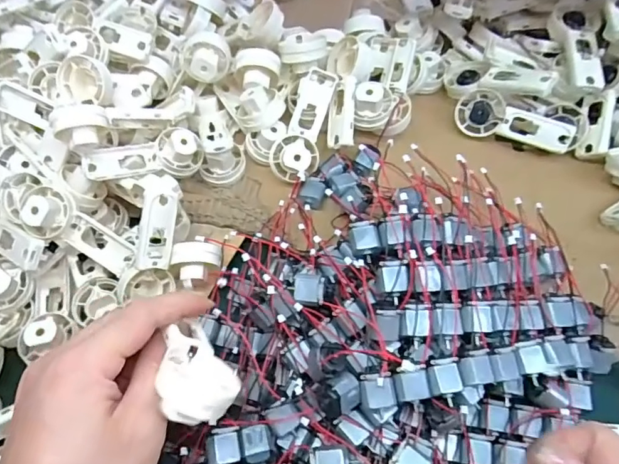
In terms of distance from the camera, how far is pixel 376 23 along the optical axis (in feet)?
1.45

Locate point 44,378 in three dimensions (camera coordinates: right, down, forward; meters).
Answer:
(-0.120, 0.066, 0.211)

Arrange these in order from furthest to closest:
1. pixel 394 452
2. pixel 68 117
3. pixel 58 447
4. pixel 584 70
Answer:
pixel 584 70
pixel 68 117
pixel 394 452
pixel 58 447

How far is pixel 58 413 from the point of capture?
204 mm

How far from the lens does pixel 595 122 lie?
419mm

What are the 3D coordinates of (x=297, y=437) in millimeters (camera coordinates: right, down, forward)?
(-8, 126, 297)

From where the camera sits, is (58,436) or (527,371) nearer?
(58,436)

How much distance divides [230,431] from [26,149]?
0.27m

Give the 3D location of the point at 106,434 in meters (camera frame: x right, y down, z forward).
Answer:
(-0.090, 0.090, 0.209)

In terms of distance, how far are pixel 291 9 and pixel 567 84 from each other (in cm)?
31.3

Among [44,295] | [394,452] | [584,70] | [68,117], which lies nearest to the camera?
[394,452]

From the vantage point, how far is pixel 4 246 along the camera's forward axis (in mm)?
346

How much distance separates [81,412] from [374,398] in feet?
0.50

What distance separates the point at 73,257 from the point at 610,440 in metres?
0.36

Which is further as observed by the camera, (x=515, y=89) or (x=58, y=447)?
(x=515, y=89)

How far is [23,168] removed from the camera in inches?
14.42

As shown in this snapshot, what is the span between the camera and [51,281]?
1.197ft

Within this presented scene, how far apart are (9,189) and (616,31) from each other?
48.6cm

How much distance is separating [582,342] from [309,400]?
0.18 m

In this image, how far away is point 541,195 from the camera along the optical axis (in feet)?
1.38

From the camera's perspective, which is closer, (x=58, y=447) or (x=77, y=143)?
(x=58, y=447)

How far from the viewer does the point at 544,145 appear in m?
0.42

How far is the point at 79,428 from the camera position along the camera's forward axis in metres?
0.21
